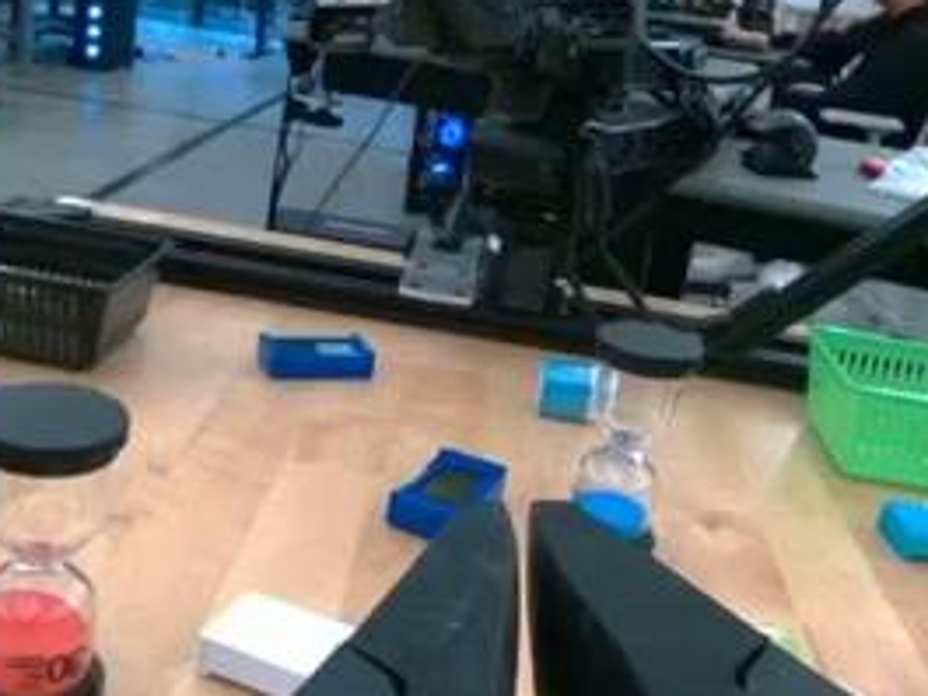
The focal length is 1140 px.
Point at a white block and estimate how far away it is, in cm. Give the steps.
Pixel: (271, 641)
Opposite edges: (255, 691), (286, 605)
Apparent size = √((286 - 255)² + (691 - 605)²) = 91 px
Physical size ≈ 3.1 cm
Depth = focal length × physical size / apparent size = 1140 × 3.1 / 91 = 38.8 cm
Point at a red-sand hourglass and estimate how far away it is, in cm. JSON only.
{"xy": [43, 428], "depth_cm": 31.7}
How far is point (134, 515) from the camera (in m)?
0.474
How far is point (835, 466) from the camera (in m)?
0.629
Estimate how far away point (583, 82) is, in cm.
69.8
